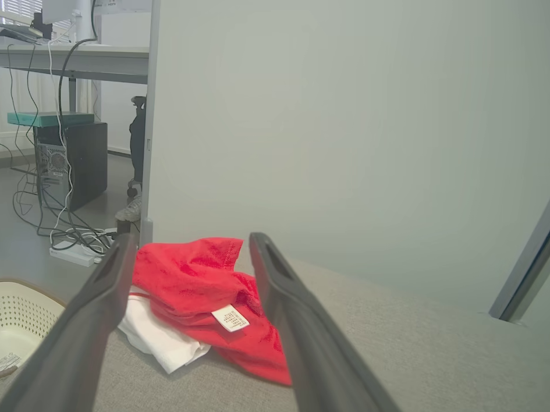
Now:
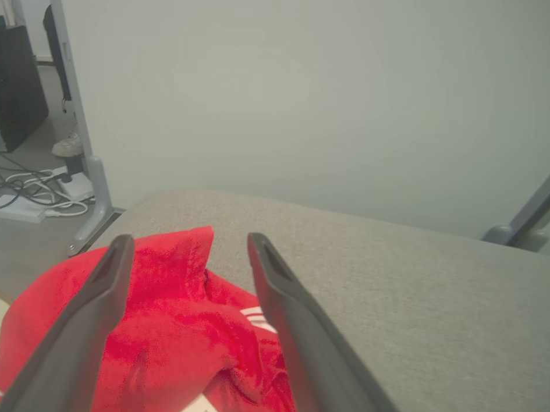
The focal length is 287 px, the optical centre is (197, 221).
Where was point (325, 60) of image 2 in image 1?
[327, 169]
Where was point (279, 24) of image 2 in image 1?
[296, 144]
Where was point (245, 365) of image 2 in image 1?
[254, 296]
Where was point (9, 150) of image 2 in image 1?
[71, 210]
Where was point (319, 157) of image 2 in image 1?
[324, 238]
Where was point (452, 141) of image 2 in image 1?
[426, 235]
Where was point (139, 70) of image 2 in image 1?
[196, 162]
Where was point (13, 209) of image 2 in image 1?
[70, 252]
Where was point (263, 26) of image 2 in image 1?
[285, 144]
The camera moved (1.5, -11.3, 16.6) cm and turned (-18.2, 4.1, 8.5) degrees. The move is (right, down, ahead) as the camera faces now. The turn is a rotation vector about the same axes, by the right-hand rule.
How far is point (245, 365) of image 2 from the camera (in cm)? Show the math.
Same point in image 1: (254, 296)
Lens distortion: small
With the camera's turn undone = (254, 296) rotated by (18.2, -4.1, -8.5) degrees = (235, 196)
Disparity in y = 196 - 365 = -169 px
Pixels from centre = 196 - 221 = -25 px
Depth = (focal length * move down - pixels from centre * move ahead) / disparity = (287 * (-11.3) - (-25) * 16.6) / (-169) = (-3243.1 - (-415)) / (-169) = -2828.1 / (-169) = 16.7 cm
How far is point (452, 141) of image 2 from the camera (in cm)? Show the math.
Same point in image 1: (426, 235)
Lens distortion: too large to triangulate
Estimated depth ~ 51.6 cm
